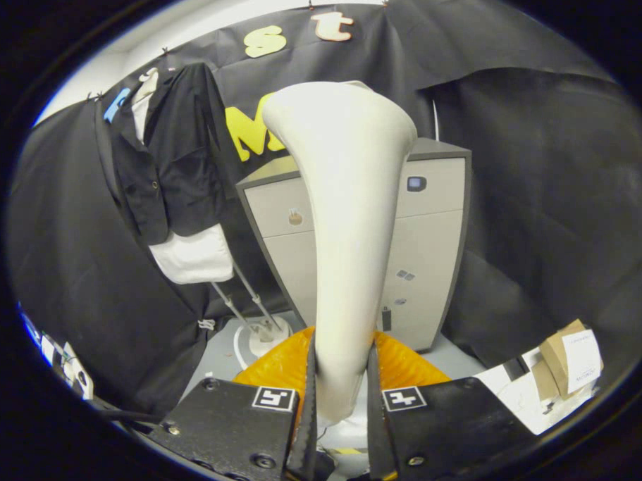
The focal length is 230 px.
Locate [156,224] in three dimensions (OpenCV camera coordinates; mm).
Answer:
(-340, -37, 370)

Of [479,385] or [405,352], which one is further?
[405,352]

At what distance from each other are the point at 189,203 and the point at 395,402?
44.6 centimetres

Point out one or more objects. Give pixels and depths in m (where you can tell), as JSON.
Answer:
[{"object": "dark short-sleeved shirt", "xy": [170, 158], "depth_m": 0.318}, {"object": "grey cabinet", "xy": [430, 250]}, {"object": "cream-white garment steamer", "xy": [346, 215]}]

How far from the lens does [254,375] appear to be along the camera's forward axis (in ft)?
0.268

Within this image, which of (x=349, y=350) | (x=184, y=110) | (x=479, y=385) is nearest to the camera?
(x=479, y=385)

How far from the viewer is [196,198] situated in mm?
376

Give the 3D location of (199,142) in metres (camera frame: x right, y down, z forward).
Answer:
(-0.223, -0.196, 0.324)

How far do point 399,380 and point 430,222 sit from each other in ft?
0.860

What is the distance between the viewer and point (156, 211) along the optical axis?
355mm

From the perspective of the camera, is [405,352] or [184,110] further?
[184,110]

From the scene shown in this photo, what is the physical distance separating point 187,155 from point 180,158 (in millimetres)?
18

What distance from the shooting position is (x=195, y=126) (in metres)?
0.305

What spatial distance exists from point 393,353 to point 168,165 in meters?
0.449

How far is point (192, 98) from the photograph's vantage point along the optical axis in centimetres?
27.2

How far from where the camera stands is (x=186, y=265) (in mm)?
448

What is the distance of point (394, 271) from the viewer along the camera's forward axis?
331mm

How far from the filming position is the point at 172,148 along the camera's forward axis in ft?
1.016
